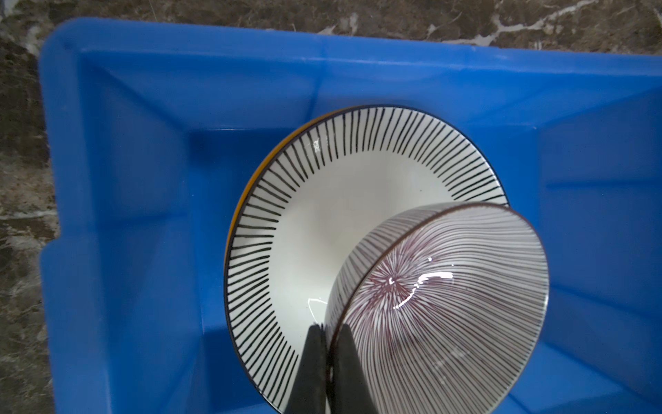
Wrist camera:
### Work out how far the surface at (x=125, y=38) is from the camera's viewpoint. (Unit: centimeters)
roughly 9.0 centimeters

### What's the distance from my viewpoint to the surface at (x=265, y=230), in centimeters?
roughly 14.7 centimeters

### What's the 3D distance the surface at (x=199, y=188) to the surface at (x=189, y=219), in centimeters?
roughly 2.4 centimeters

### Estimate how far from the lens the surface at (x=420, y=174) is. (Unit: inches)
roughly 7.2 inches

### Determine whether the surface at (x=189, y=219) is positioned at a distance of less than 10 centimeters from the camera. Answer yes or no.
no

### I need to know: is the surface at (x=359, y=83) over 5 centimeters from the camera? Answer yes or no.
yes

